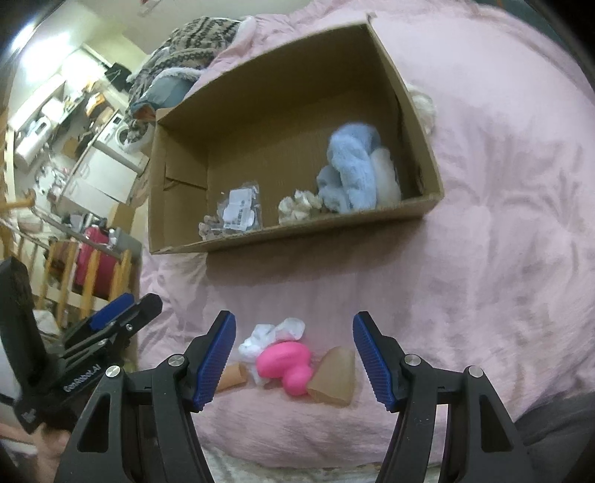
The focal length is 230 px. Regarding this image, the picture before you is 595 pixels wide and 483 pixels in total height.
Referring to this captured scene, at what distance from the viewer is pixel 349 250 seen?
209 mm

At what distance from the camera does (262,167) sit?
27.5 cm

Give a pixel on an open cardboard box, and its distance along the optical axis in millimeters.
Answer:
[427,156], 120 millimeters

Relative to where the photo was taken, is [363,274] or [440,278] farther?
[363,274]

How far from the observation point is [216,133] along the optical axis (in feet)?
0.952

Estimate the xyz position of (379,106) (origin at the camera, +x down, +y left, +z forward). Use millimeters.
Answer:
(-175, -97, 210)

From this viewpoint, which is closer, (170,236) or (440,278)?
(440,278)

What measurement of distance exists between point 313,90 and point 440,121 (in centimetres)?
16.5

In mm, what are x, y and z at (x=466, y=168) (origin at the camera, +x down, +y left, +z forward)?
(-97, -186, 184)

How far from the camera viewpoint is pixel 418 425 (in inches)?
1.73

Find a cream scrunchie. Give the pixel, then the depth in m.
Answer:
[299,204], 0.215 m

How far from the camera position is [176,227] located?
0.853ft

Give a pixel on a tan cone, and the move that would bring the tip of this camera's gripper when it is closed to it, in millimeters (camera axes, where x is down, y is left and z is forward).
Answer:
(332, 375), offset (54, -27, 27)

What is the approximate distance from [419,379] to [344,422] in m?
0.110

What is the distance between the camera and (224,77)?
181mm

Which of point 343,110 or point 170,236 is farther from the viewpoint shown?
point 170,236

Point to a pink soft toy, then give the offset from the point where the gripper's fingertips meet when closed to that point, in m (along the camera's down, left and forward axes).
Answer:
(284, 362), offset (0.045, 0.010, 0.035)

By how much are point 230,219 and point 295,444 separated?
0.247 m

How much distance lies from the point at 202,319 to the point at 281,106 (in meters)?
0.292

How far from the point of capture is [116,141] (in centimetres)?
184.6

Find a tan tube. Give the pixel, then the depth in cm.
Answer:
(232, 376), 20.2 cm

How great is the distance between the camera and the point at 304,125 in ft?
0.821
